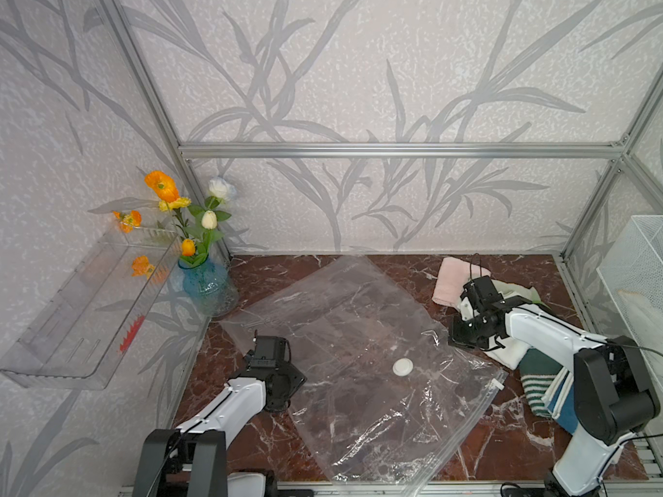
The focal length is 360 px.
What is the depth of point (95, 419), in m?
0.72
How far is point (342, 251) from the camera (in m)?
1.27
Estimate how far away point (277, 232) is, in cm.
121.1
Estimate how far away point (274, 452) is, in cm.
83.2
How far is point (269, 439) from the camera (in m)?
0.85
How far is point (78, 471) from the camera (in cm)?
67.5
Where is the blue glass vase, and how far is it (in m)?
(207, 285), 0.986 m
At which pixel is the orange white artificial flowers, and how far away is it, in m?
(199, 222), 0.911 m
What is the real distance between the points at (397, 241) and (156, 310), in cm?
74.1
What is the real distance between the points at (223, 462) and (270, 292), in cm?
72.7
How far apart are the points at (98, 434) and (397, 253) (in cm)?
92.1
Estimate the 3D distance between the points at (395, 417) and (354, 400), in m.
0.11
